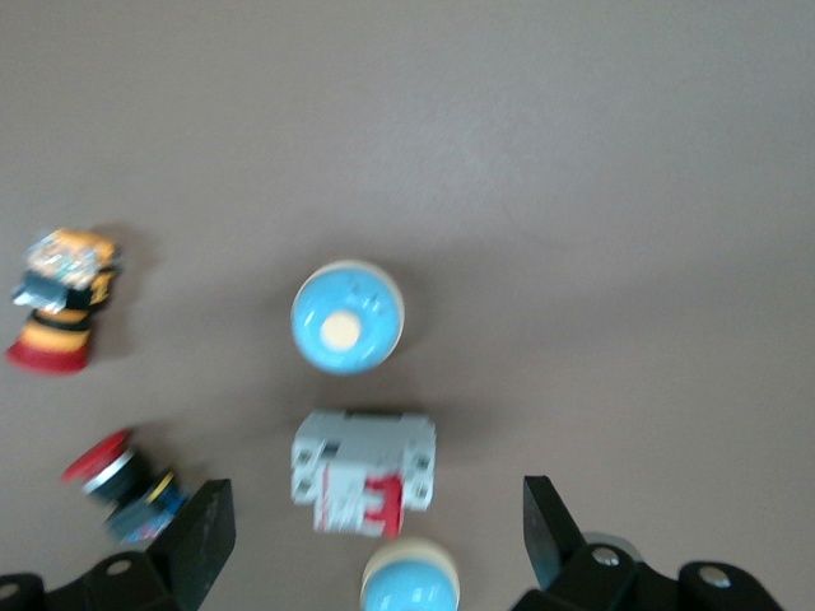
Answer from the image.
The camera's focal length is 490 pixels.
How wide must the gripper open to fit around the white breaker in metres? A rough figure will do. The white breaker: about 0.08 metres.
